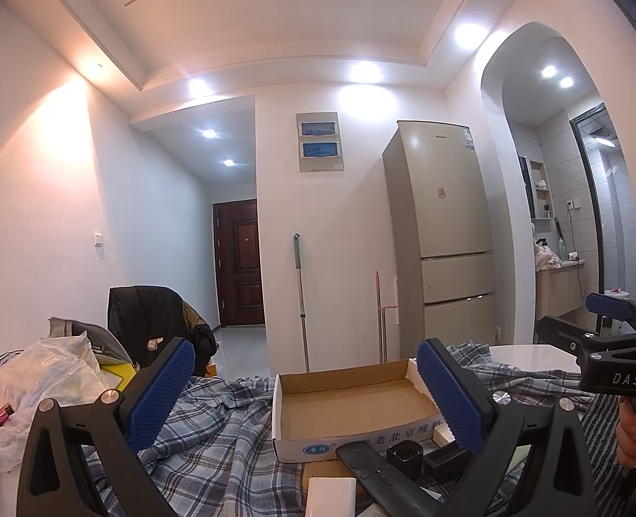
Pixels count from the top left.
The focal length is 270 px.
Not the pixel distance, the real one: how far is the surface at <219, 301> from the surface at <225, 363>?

Roughly 1.98 metres.

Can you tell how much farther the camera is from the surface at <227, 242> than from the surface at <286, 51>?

Roughly 2.88 metres.

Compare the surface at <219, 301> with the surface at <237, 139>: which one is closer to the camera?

The surface at <237, 139>.

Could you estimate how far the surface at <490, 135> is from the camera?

Roughly 1.53 metres.

